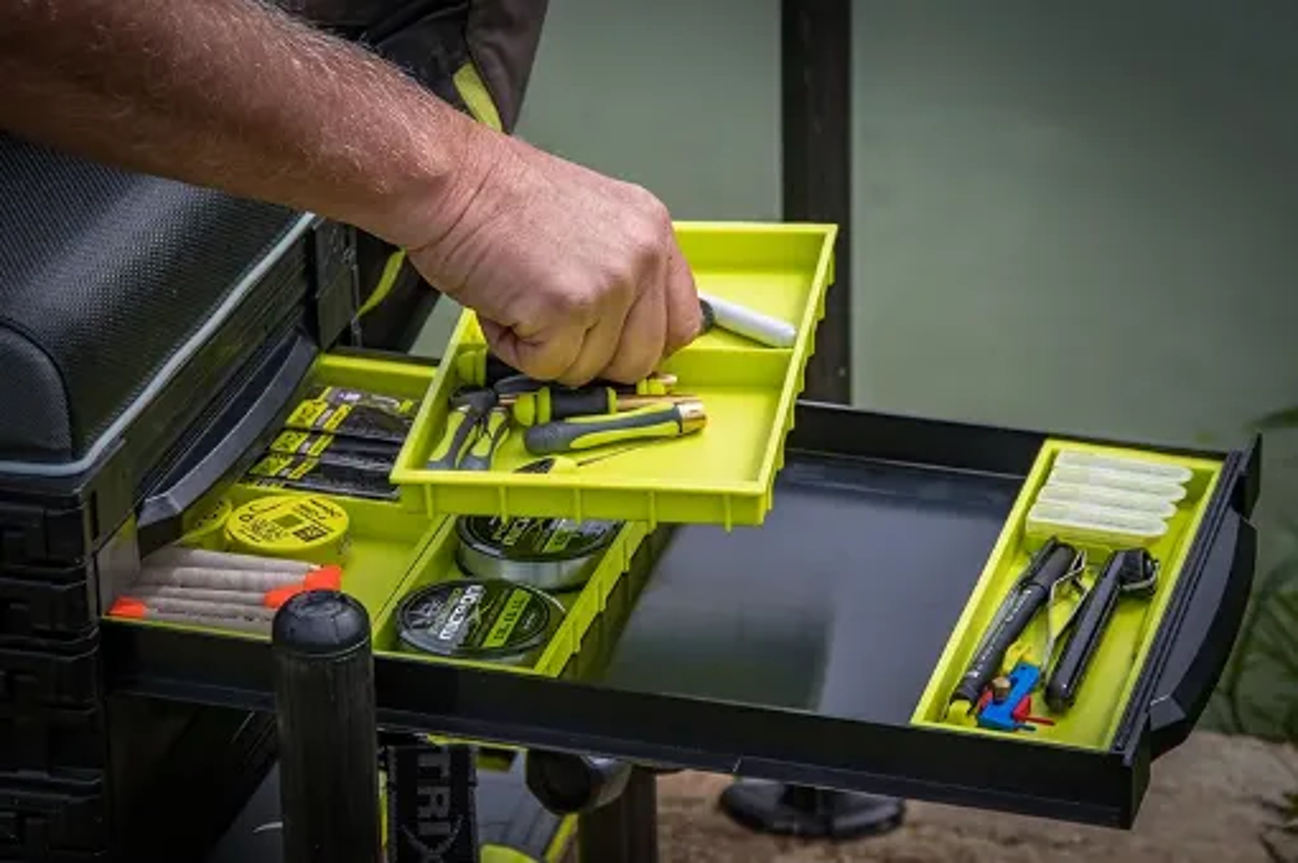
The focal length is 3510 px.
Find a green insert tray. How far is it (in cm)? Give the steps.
Location: (703, 372)
Edge pixels: (428, 510), (830, 281)
Apparent span = √((830 - 428)² + (510 - 281)²) = 463 px
Actual span ≈ 24.2 cm
Distance from the camera = focal length × actual span / apparent span = 3510 × 24.2 / 463 = 183.5 cm
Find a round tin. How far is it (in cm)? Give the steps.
Location: (533, 551)
Edge pixels: (459, 548), (604, 551)
Apparent span = √((604 - 459)² + (551 - 548)²) = 145 px
Actual span ≈ 7.7 cm
Distance from the camera = focal length × actual span / apparent span = 3510 × 7.7 / 145 = 186.4 cm
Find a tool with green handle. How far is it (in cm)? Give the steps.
Location: (617, 428)
Edge pixels: (523, 441), (706, 413)
Apparent span = √((706 - 523)² + (441 - 413)²) = 185 px
Actual span ≈ 9.6 cm
Distance from the camera = focal length × actual span / apparent span = 3510 × 9.6 / 185 = 182.1 cm
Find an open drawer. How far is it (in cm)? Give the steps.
Location: (828, 640)
Edge pixels: (125, 691), (1245, 599)
Apparent span = √((1245 - 125)² + (691 - 599)²) = 1124 px
Actual span ≈ 57.9 cm
Distance from the camera = focal length × actual span / apparent span = 3510 × 57.9 / 1124 = 180.8 cm
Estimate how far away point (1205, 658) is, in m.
1.751
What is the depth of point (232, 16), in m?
1.654
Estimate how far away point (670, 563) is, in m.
1.918
